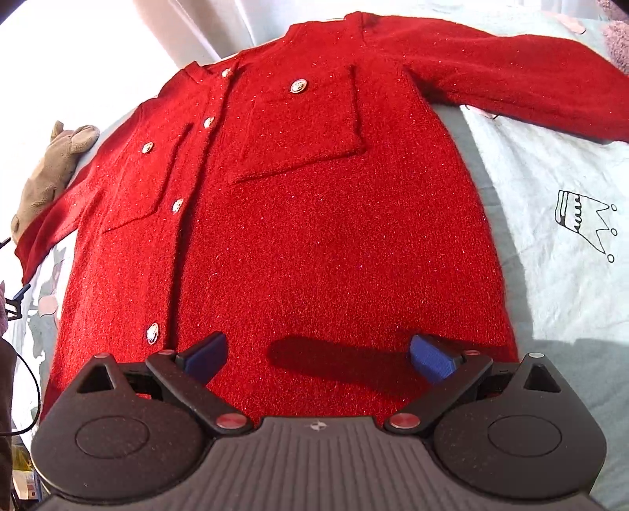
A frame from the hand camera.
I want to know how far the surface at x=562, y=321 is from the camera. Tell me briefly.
121 mm.

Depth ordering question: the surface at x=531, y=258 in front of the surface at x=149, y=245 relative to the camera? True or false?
True.

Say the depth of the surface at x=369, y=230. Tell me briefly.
169 mm from the camera.

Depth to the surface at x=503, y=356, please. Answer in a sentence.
It's roughly 117 mm from the lens.

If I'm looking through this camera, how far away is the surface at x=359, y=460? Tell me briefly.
45 mm from the camera.

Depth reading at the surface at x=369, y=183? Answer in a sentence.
The depth is 176 mm.

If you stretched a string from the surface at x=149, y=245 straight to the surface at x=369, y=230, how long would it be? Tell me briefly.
Roughly 197 mm in a straight line.

